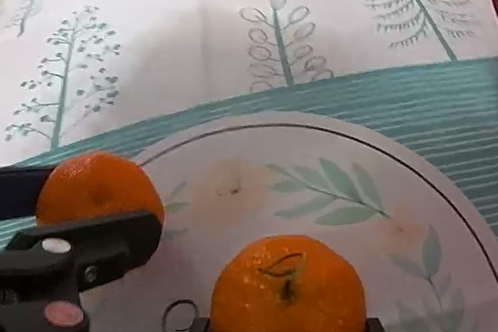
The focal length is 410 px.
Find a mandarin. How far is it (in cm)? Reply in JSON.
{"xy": [290, 300], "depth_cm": 9.5}
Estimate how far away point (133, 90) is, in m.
0.195
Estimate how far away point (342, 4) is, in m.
0.198
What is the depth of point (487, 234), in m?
0.141
